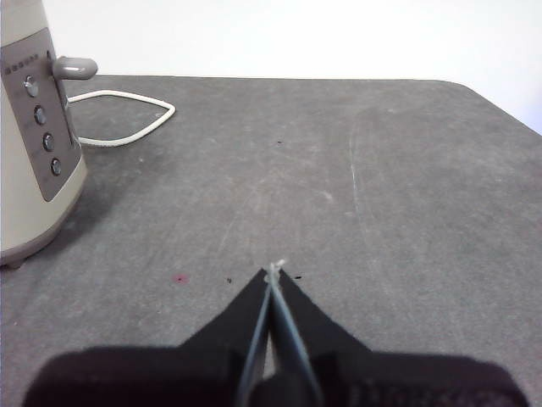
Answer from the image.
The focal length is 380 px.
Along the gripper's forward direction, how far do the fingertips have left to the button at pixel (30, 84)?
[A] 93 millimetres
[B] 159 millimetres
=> B
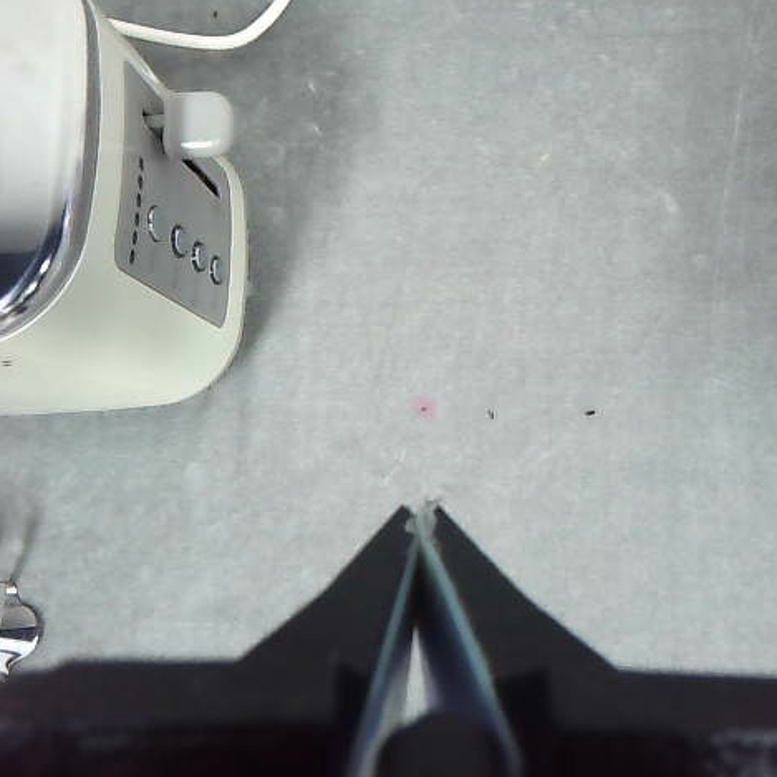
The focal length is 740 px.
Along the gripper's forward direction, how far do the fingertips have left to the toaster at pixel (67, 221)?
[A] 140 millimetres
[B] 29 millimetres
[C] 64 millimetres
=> A
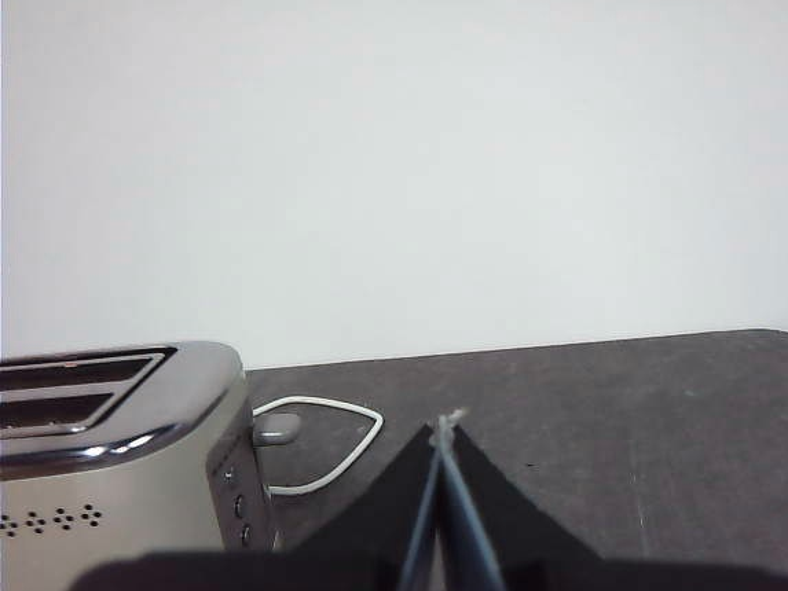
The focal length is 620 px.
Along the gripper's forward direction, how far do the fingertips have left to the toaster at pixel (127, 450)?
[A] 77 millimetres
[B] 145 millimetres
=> B
